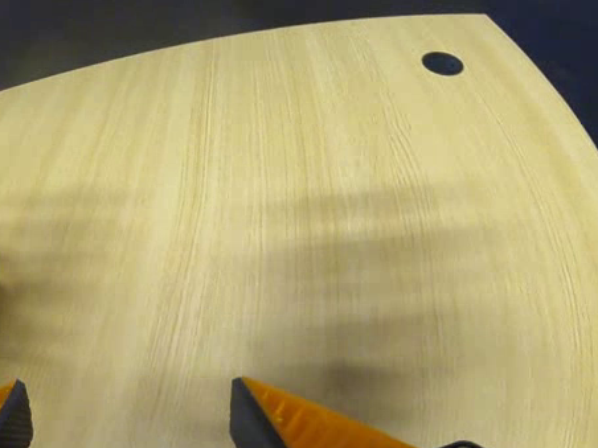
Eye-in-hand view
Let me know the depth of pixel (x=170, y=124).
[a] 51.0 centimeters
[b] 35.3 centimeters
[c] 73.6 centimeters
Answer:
a
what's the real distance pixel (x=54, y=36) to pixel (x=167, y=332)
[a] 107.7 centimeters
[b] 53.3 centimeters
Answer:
b
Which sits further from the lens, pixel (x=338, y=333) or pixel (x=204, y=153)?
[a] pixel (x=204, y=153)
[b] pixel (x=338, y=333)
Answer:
a
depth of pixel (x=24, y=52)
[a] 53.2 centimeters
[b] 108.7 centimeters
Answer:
a
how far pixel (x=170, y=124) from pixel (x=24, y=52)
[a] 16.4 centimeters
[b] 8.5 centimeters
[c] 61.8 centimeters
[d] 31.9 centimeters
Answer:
d
